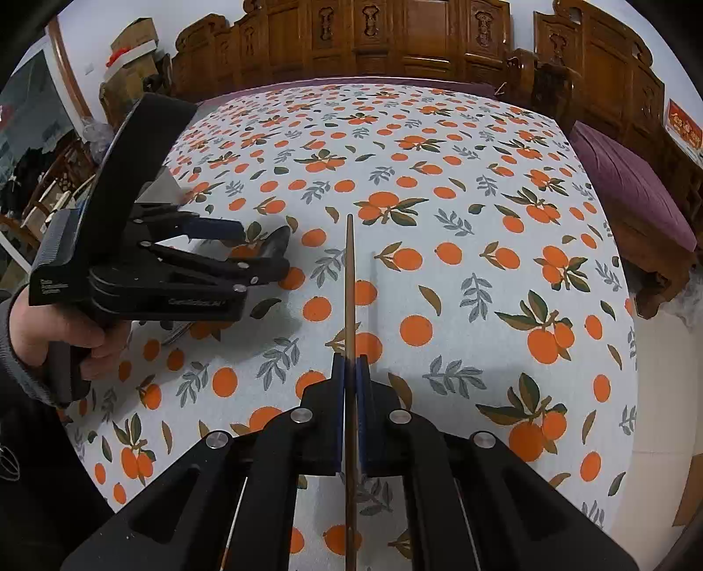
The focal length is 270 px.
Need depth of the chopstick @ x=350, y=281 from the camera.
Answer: The depth is 15.0 centimeters.
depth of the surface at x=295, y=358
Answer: Roughly 16.7 centimeters.
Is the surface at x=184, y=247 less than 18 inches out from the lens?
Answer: yes
